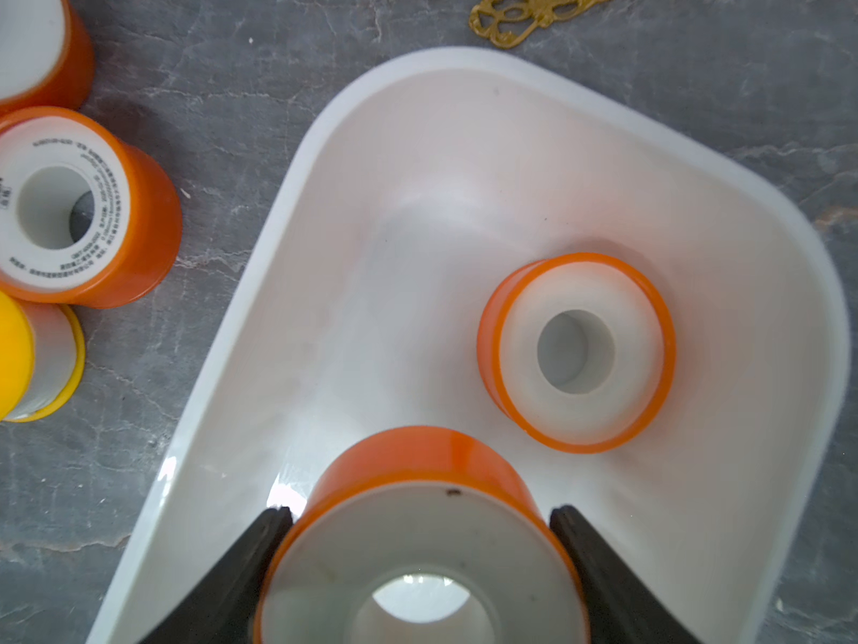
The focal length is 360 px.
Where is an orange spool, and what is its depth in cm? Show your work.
Pixel: (44, 157)
Endpoints: (15, 296), (113, 136)
Size in the image = √((113 − 15)² + (296 − 136)²) = 188 px
Physical size ≈ 6.9 cm
Depth = focal length × physical size ÷ size in the image = 360 × 6.9 ÷ 188 = 13.2 cm
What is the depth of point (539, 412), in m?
0.135
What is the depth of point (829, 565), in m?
0.164
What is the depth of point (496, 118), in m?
0.112
